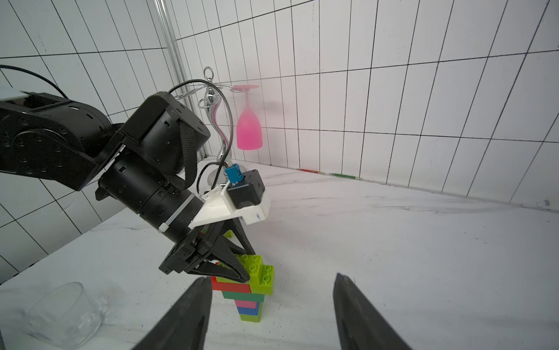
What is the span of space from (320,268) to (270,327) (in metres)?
0.14

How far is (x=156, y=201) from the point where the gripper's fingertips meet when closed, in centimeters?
18.7

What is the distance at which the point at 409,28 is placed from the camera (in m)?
0.42

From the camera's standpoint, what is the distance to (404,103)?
19.27 inches

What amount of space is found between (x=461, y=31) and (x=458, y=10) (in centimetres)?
3.7

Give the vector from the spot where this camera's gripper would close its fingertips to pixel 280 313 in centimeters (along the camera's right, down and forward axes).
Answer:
(1.4, 16.5, 23.3)

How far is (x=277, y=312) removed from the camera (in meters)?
0.33

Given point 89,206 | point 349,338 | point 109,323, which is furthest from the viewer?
point 89,206

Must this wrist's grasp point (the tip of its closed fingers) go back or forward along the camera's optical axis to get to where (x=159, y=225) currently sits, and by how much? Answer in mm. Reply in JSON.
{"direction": "forward", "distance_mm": 135}

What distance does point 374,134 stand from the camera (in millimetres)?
558

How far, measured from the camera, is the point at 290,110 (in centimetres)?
65.7

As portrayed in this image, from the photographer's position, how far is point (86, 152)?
18.6cm

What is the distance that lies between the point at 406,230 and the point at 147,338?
50.6cm

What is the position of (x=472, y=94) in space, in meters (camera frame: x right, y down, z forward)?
(0.434, -0.163, 0.421)

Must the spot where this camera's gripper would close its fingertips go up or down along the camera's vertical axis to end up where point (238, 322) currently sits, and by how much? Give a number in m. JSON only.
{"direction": "down", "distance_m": 0.177}

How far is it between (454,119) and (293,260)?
481 mm

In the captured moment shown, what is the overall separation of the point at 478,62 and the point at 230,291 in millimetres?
618

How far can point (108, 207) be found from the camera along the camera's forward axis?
2.206 feet

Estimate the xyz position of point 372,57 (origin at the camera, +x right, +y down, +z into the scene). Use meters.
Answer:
(0.247, -0.269, 0.480)

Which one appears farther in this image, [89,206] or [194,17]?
[194,17]

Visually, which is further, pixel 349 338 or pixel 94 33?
pixel 94 33

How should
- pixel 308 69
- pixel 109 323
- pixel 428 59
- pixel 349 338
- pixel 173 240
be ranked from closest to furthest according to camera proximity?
pixel 349 338 < pixel 173 240 < pixel 109 323 < pixel 428 59 < pixel 308 69

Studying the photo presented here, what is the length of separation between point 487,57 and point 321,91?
1.119 ft

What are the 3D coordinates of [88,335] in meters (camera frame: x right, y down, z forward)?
(-0.310, 0.252, 0.329)

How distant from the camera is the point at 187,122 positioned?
21.2cm

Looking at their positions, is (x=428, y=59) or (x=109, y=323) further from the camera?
(x=428, y=59)

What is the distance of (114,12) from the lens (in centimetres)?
61.0
